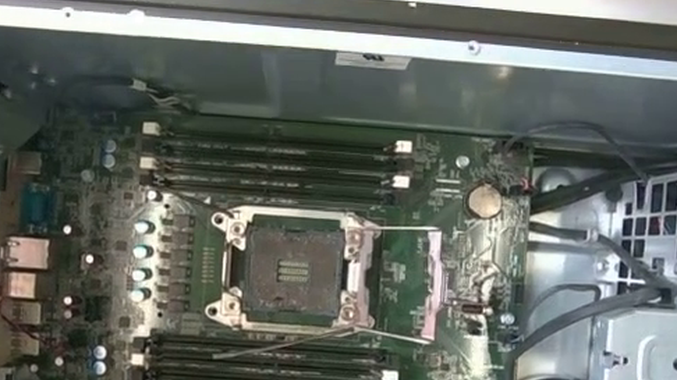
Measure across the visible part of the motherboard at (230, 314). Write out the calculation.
Actual size ~ 29.2 cm
Opposite edges: (37, 303), (517, 331)
Size in pixels = sqrt((517 - 37)**2 + (331 - 303)**2) = 481 px
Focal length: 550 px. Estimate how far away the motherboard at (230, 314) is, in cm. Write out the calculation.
Distance = focal length * actual size / size in pixels = 550 * 29.2 / 481 = 33.4 cm
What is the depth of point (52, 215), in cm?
33.6
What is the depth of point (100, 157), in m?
0.34
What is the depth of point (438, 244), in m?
0.33
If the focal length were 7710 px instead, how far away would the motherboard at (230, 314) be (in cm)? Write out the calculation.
Distance = focal length * actual size / size in pixels = 7710 * 29.2 / 481 = 468.0 cm
